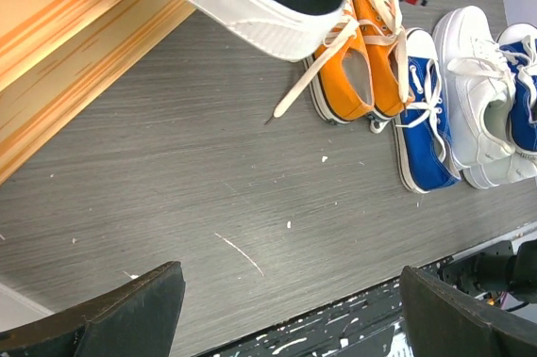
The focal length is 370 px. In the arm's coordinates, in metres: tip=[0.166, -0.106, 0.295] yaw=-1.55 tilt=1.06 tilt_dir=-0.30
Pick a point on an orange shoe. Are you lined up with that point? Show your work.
Orange shoe: pixel (337, 73)
Where the gripper would land if lowered straight down: (165, 263)
Error right in the picture ≈ 0.186 m
Error up in the picture ≈ 0.240 m
Picture right, in the arm's axes = (cos(yaw), sin(yaw)) = (cos(-1.55), sin(-1.55)) = (0.021, -1.000)
Picture up, in the arm's axes = (-sin(yaw), cos(yaw)) = (1.000, 0.021)
Move = error right * picture right + error up * picture up = 0.186 * (0.021, -1.000) + 0.240 * (1.000, 0.021) = (0.244, -0.181) m
New position = tip + move = (0.166, -0.106) + (0.244, -0.181) = (0.410, -0.287) m
Length of the move = sqrt(0.244^2 + (-0.181)^2) = 0.304 m
Lined up (within 0.02 m)? 0.304 >= 0.02, so no
